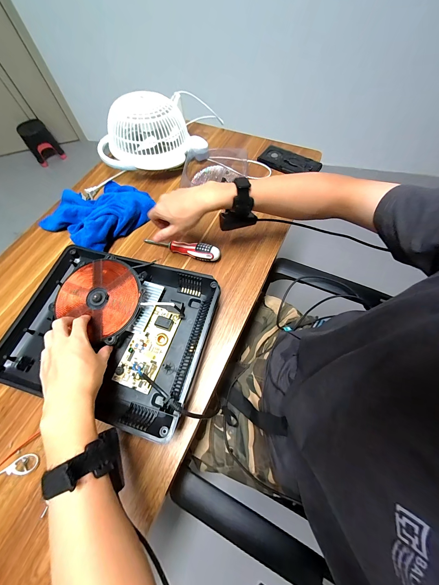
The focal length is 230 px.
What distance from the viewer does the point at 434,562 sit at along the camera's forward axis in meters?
0.163

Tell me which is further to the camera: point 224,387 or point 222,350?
point 224,387

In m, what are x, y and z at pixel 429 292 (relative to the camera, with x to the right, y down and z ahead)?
(0.223, -0.001, 0.249)

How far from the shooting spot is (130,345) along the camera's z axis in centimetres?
42.7

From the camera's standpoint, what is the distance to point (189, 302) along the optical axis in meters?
0.463

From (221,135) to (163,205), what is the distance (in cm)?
45.5

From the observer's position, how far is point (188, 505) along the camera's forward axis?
0.412m

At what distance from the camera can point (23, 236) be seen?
1.989 ft

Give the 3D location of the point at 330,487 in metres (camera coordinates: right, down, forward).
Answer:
(0.124, 0.216, 0.269)

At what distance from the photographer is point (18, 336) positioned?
0.443 metres

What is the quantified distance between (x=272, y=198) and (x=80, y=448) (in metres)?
0.423

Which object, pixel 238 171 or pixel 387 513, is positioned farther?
pixel 238 171

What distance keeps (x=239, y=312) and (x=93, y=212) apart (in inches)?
16.09

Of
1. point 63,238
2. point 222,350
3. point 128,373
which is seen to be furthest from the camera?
point 63,238

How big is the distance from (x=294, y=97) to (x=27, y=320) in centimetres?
95.3

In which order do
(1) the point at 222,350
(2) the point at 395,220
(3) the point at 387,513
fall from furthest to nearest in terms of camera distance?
(1) the point at 222,350 > (2) the point at 395,220 > (3) the point at 387,513

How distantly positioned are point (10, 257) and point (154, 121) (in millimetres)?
483

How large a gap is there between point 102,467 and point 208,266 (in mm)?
369

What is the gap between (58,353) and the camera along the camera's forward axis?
12.50 inches

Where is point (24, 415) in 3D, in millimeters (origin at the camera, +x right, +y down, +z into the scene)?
(-336, 211, 414)

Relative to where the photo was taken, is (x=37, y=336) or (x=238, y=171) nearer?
(x=37, y=336)

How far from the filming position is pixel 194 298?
46.7cm

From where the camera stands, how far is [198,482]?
0.430m
